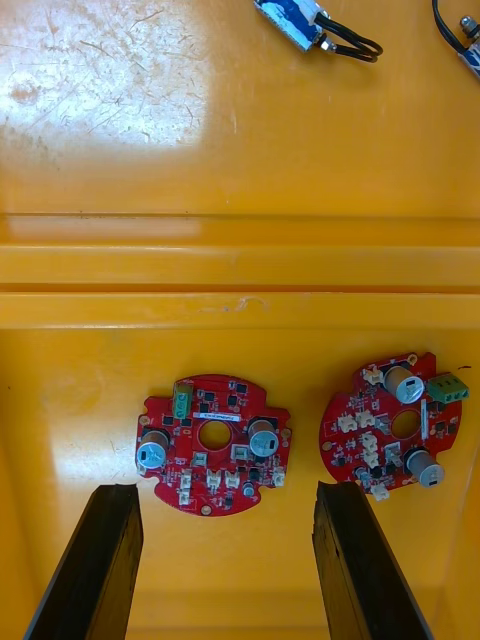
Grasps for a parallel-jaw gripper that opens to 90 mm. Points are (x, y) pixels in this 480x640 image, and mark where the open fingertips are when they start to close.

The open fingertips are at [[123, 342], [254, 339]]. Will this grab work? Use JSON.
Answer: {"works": false, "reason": "misses"}

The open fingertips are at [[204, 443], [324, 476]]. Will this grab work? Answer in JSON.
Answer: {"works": false, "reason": "finger_hits_object"}

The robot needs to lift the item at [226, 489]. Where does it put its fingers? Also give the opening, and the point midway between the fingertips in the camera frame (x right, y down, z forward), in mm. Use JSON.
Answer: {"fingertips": [[259, 510], [272, 404]], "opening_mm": 79, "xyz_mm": [21, 92, 242]}

